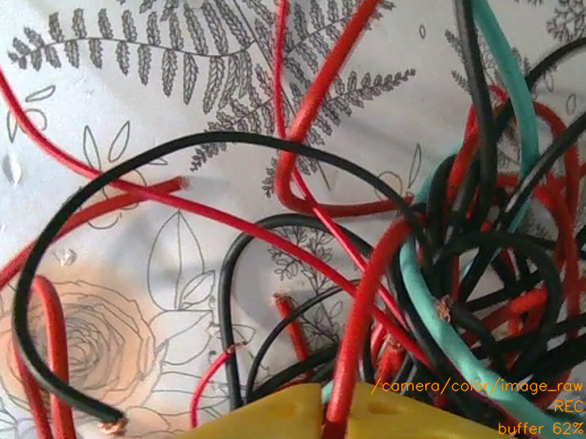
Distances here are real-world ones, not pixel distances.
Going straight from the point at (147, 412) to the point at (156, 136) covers 2.9 inches.
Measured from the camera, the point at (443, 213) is 4.0 inches away.
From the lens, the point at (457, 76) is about 5.2 inches away.
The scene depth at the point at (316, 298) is 5.4 inches.
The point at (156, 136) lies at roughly 4.9 inches from the camera.
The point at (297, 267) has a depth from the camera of 5.4 inches.
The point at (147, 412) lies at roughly 5.5 inches from the camera.
